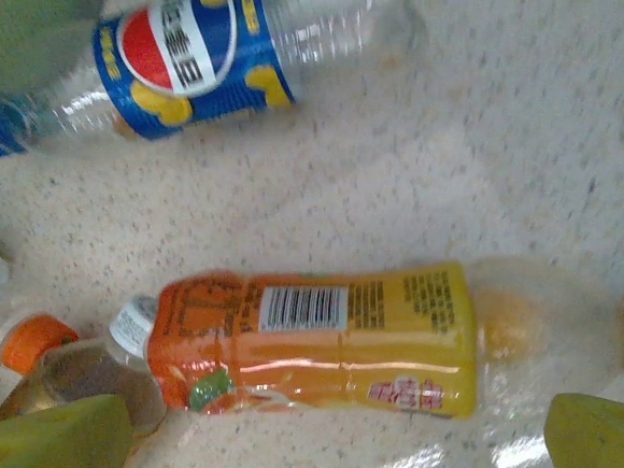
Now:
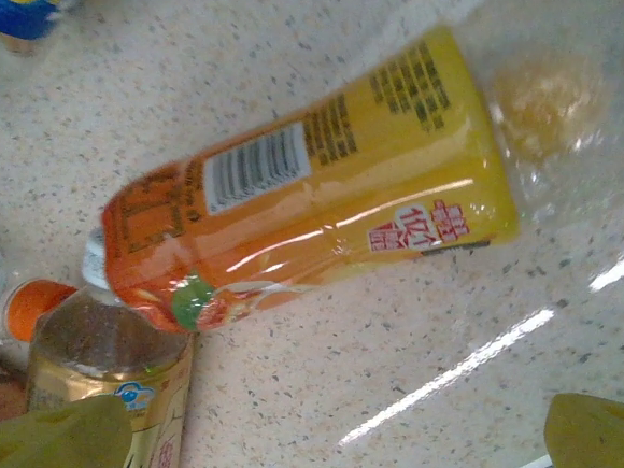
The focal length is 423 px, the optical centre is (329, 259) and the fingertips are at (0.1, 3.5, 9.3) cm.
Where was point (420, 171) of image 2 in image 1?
[423, 355]
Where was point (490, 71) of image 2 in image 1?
[483, 304]
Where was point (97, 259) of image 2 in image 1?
[133, 326]
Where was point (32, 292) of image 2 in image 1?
[39, 326]
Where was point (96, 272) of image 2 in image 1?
[126, 335]
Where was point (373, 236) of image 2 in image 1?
[374, 387]
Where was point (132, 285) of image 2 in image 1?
[167, 360]
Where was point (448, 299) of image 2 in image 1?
[397, 446]
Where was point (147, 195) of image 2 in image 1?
[210, 295]
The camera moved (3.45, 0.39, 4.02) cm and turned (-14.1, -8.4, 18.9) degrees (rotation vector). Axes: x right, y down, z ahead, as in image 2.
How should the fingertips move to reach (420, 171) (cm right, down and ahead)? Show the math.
Same point in image 1: (423, 355)
Lens distortion: small
With the camera's turn undone = (423, 355) rotated by (14.1, 8.4, -18.9) degrees = (498, 206)
Disparity in x = 498 - 420 = 78 px
Pixels from centre = 498 - 329 = 169 px
Depth = (focal length * move right - pixels from centre * move ahead) / disparity = (423 * 3.45 - 169 * 4.02) / 78 = (1459.35 - 679.38) / 78 = 779.97 / 78 = 10.0 cm
Right of the camera = (x - centre x) * depth / focal length = (420 - 329) * 10.0 / 423 = 2.2 cm
Down from the camera = (y - centre y) * depth / focal length = (171 - 259) * 10.0 / 423 = -2.1 cm
Offset = (right, down, depth) - fingertips = (2.2, -2.1, 10.0) - (0.1, 3.5, 9.3) = (2.1, -5.6, 0.7) cm
If I closed now, would that point be between the fingertips? no
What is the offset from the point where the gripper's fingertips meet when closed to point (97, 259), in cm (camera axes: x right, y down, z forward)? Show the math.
Same point in image 1: (133, 326)
Lens distortion: small
With the camera's turn undone = (133, 326) rotated by (14.1, 8.4, -18.9) degrees = (220, 268)
Disparity in x = 220 - 97 = 123 px
Pixels from centre = 220 - 329 = -109 px
Depth = (focal length * move right - pixels from centre * move ahead) / disparity = (423 * 3.45 - (-109) * 4.02) / 123 = (1459.35 - (-438.18)) / 123 = 1897.53 / 123 = 15.4 cm
Right of the camera ≈ -8.6 cm
Down from the camera ≈ 0.0 cm
Offset = (right, down, depth) - fingertips = (-8.6, 0.0, 15.4) - (0.1, 3.5, 9.3) = (-8.7, -3.5, 6.1) cm
If I closed now, would that point be between the fingertips? no
